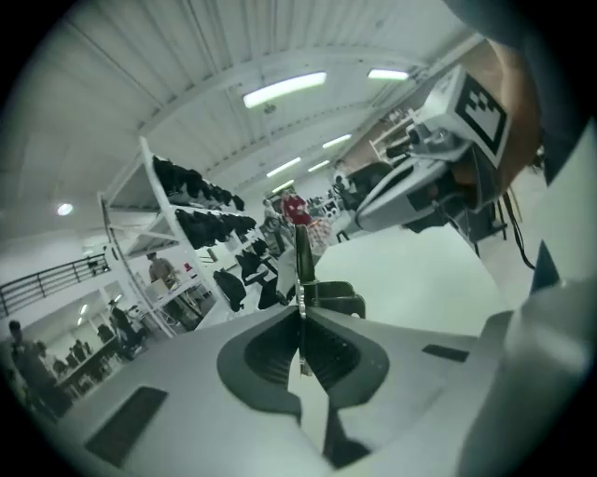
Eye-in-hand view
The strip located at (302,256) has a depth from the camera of 13.8 cm.
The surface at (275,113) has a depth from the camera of 217.7 cm.
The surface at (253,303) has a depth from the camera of 95.8 cm.
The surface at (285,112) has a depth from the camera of 228.5 cm.
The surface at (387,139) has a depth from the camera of 366.1 cm.
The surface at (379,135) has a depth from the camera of 378.4 cm.
